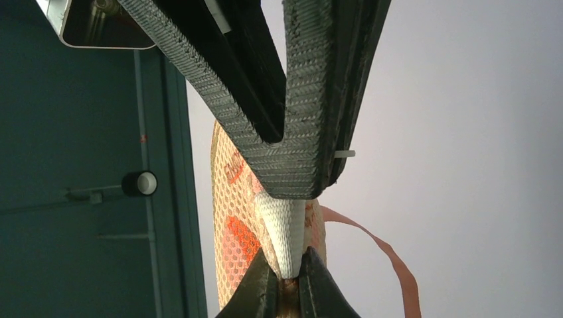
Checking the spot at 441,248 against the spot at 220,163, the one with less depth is the spot at 220,163.
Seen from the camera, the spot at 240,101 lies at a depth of 0.068 meters.
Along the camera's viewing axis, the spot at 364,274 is 0.597 meters out.
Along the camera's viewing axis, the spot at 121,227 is 1.855 meters out.
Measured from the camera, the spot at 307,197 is 0.070 meters away.
